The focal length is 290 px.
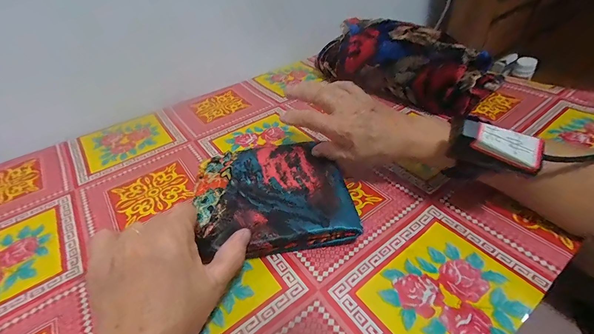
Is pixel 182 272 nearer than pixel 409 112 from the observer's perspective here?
Yes

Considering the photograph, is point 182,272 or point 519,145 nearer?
point 182,272

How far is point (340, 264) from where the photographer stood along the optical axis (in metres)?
0.272

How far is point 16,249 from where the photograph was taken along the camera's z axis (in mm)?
308

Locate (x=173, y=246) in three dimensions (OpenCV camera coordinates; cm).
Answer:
(-9.0, 5.8, 21.3)

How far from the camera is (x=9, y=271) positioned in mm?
289

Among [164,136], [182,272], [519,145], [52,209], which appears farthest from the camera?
[164,136]

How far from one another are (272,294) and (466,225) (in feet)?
0.660

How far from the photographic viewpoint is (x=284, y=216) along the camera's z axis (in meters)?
0.286

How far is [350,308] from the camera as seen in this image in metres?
0.243

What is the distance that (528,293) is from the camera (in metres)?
0.237

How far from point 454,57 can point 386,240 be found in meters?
0.295

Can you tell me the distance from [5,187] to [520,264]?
1.950 feet

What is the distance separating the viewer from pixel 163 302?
0.200 meters

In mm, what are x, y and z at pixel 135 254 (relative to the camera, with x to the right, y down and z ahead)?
(-115, 62, 207)

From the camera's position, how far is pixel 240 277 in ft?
0.886

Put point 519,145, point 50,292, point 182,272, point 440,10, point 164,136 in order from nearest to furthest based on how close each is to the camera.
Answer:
point 182,272
point 519,145
point 50,292
point 164,136
point 440,10

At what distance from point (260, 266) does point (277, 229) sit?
0.133 feet

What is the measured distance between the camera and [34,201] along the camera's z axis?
364 millimetres

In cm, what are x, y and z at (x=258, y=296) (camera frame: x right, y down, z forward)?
(-3.4, 11.4, 25.7)

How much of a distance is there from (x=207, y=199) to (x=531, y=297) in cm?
30.5

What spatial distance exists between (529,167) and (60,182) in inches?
20.72

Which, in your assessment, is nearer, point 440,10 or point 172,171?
point 172,171
